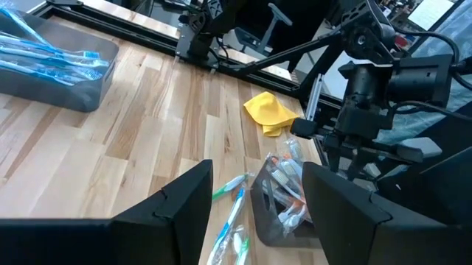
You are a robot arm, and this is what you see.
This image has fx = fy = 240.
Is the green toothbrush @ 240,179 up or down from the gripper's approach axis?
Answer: down
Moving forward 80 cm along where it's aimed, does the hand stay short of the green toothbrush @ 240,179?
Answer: no
